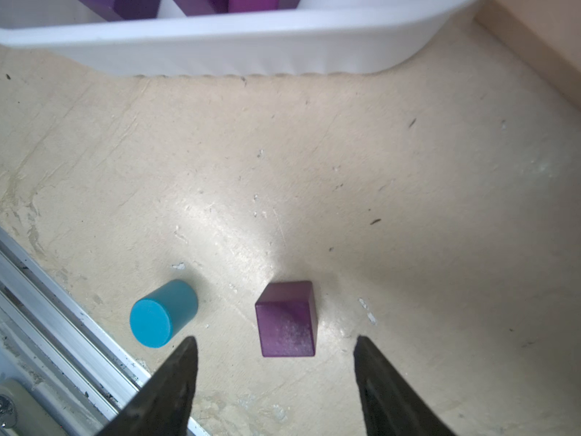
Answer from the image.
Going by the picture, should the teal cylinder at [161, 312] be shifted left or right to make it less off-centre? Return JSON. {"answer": "right"}
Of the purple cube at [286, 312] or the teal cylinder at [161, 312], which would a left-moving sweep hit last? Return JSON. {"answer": "the teal cylinder"}
